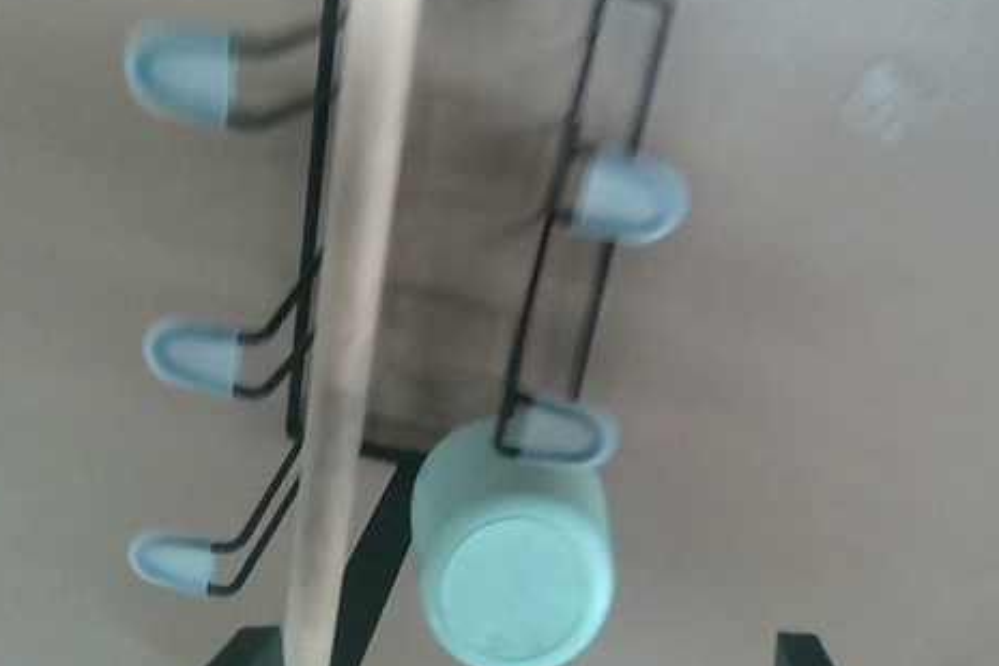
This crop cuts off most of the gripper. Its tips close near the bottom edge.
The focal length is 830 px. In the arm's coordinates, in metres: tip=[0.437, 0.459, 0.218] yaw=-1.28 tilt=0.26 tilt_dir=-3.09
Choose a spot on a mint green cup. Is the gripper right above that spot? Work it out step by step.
Mint green cup: pixel (514, 572)
Where the gripper would land: (564, 497)
Gap right in the image ≈ -0.013 m
Gap up in the image ≈ -0.018 m
Image right, in the arm's axes = (cos(yaw), sin(yaw)) = (cos(-1.28), sin(-1.28)) = (0.287, -0.958)
Image up, in the arm's axes = (-sin(yaw), cos(yaw)) = (0.958, 0.287)
Move = gap right × image right + gap up × image up = -0.013 × (0.287, -0.958) + (-0.018) × (0.958, 0.287) = (-0.021, 0.007) m
New position = tip + move = (0.437, 0.459) + (-0.021, 0.007) = (0.416, 0.466) m
Distance to move = √((-0.021)² + 0.007²) = 0.022 m
Lined up (within 0.02 m)? 0.022 ≥ 0.02, so no
